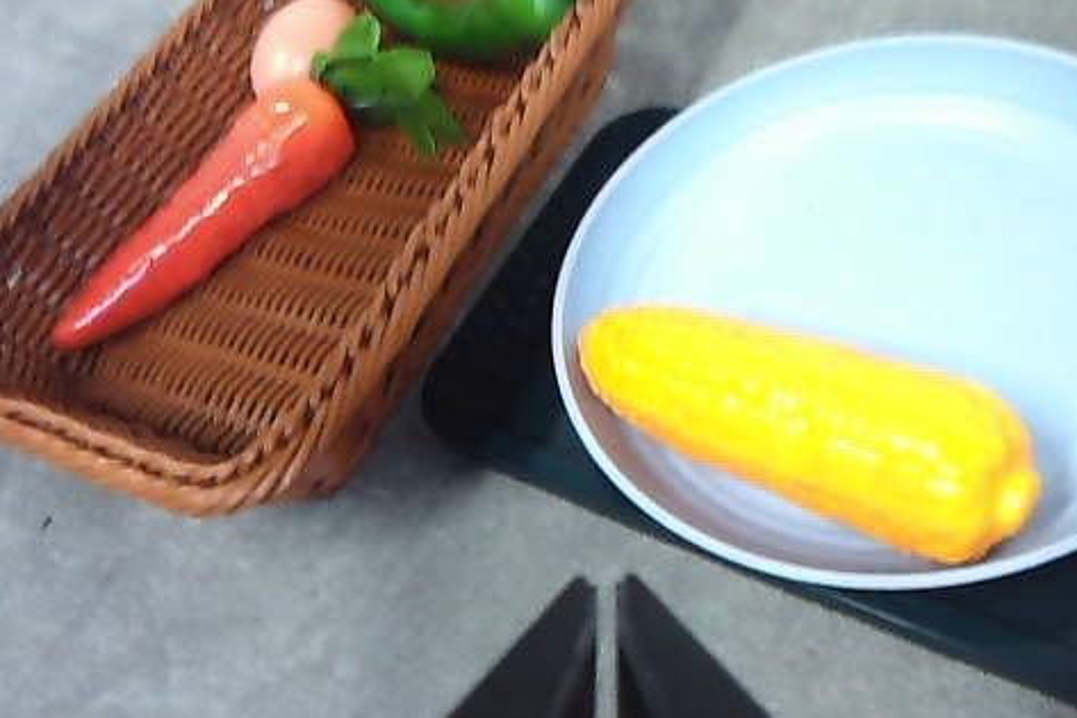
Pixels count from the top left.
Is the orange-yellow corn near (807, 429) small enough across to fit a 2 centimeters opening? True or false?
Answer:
false
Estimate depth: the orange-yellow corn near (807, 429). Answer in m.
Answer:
0.259 meters
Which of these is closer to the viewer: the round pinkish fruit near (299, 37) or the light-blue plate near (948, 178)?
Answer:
the light-blue plate
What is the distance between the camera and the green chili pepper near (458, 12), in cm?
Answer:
41.0 centimeters
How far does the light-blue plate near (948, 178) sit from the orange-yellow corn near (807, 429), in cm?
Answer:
12.7 centimeters
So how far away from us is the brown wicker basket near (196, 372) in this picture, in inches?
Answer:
14.7 inches
